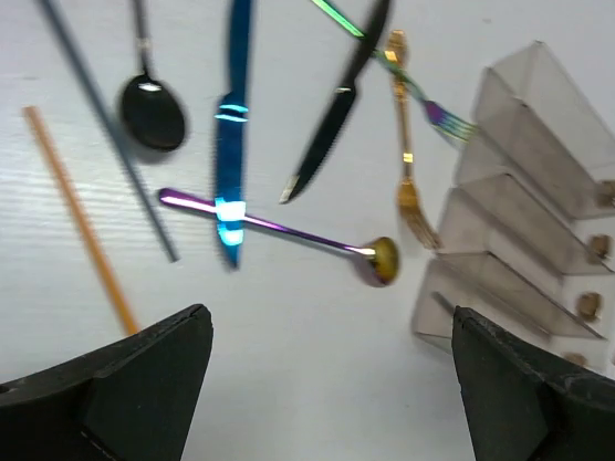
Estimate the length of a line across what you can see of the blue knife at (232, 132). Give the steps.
True size ≈ 2.0 cm
Opposite edges: (215, 132), (245, 133)
Apparent size = √((245 − 215)² + (133 − 132)²) = 30 px
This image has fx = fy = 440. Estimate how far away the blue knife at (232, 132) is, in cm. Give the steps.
Depth = focal length × true size ÷ apparent size = 440 × 2.0 ÷ 30 = 29.3 cm
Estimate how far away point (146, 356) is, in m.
0.103
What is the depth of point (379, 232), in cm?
37.5
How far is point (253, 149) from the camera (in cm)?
30.9
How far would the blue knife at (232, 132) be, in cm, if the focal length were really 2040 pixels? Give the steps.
Depth = focal length × true size ÷ apparent size = 2040 × 2.0 ÷ 30 = 136.0 cm
